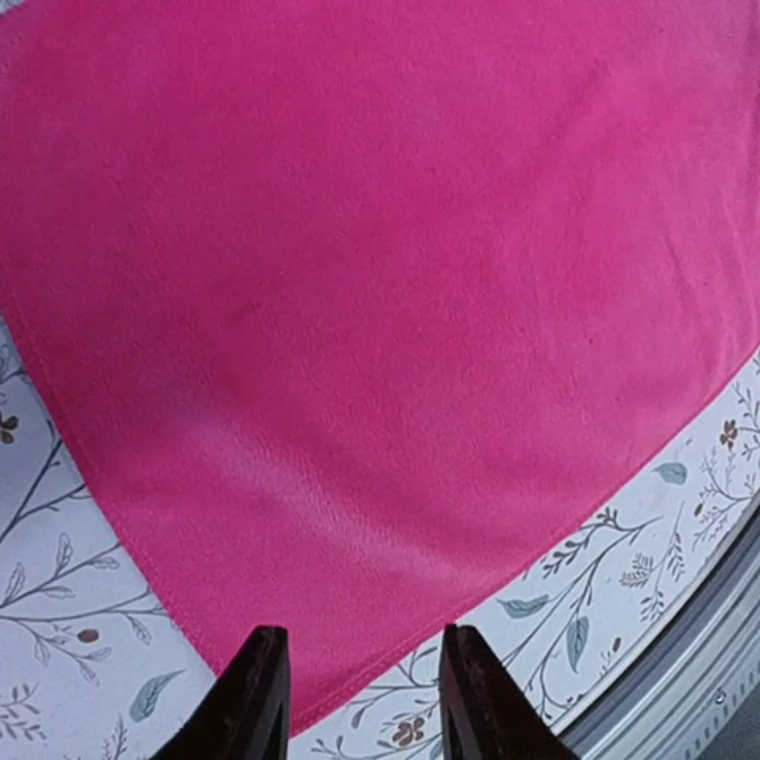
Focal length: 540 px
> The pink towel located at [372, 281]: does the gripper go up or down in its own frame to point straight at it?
up
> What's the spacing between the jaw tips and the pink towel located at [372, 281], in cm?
13.0
